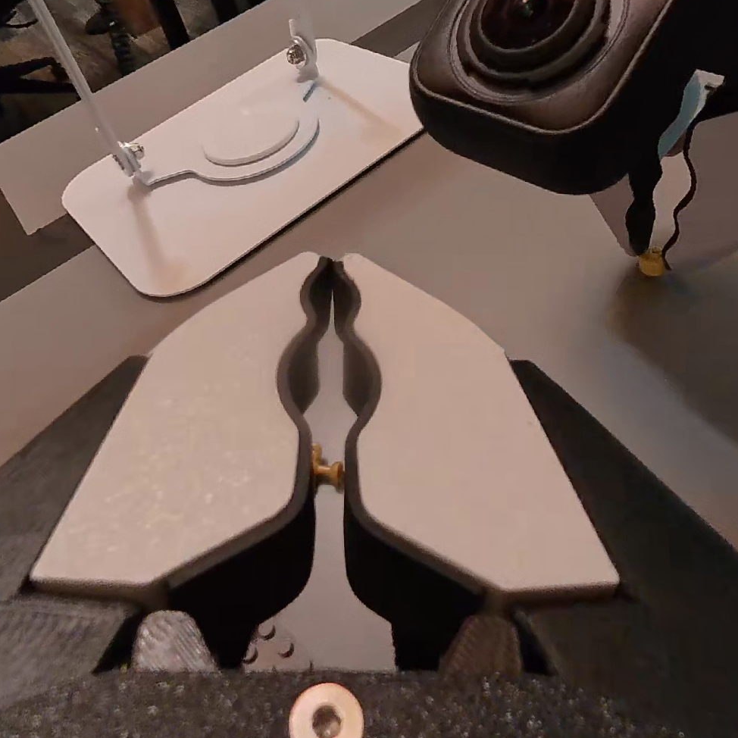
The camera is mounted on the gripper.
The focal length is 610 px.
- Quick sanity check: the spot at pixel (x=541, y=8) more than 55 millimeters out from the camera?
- Yes
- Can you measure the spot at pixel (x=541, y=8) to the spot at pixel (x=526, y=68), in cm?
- It's about 1.0 centimeters.
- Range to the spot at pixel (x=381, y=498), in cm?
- Depth: 7.5 centimeters.
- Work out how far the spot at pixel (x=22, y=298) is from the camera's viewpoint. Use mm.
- I'd estimate 327 millimeters.
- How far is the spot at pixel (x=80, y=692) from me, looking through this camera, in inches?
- That's 2.1 inches.
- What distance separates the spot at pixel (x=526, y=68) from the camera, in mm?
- It's about 98 millimeters away.
